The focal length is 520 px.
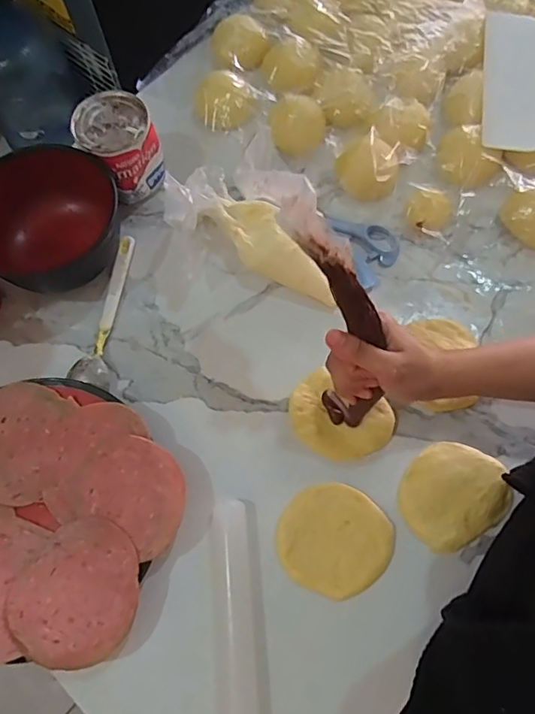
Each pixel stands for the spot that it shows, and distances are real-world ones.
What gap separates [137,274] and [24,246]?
0.111 m

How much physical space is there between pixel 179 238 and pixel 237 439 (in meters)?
0.218

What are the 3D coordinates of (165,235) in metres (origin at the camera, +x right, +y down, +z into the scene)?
(-0.106, -0.126, 0.543)

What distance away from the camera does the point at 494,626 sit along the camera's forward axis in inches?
10.01

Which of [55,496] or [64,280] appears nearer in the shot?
[55,496]

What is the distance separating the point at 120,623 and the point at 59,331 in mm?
270

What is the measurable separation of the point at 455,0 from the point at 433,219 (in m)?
0.285

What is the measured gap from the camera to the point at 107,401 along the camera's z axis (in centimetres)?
45.2

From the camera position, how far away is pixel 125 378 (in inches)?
19.32

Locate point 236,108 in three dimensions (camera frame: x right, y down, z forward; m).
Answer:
(-0.034, -0.269, 0.566)

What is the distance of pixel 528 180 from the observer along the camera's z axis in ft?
1.680

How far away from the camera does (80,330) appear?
51.1 centimetres

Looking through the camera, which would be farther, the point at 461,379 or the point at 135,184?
the point at 135,184

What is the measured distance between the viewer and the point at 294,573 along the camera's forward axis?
16.53 inches

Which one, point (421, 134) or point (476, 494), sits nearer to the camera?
point (476, 494)

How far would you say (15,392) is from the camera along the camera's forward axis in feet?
1.502

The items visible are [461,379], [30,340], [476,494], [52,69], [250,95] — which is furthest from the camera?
[52,69]

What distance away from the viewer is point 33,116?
148.2cm

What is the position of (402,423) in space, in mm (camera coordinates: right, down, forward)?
(121, 59, 468)

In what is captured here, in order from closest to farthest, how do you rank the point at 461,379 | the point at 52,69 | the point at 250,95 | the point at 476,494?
the point at 461,379
the point at 476,494
the point at 250,95
the point at 52,69

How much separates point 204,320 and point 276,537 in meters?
0.212

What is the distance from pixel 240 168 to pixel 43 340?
268mm

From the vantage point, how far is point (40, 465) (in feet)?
1.502
